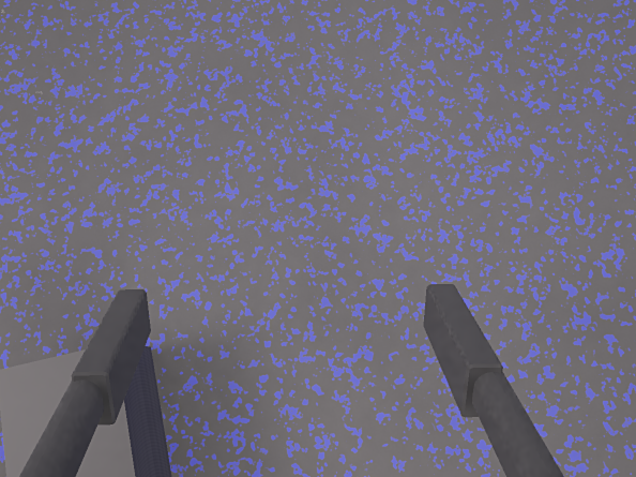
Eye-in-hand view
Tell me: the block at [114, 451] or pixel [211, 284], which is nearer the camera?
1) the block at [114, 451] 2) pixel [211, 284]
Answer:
1
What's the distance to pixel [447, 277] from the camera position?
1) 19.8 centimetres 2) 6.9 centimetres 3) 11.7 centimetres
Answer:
1
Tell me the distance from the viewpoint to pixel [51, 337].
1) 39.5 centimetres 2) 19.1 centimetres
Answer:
2
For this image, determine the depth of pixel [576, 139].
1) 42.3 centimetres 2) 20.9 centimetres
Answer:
2
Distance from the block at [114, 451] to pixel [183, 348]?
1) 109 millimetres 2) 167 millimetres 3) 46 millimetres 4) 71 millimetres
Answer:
3
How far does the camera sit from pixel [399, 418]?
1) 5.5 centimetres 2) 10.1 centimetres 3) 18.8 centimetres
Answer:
3
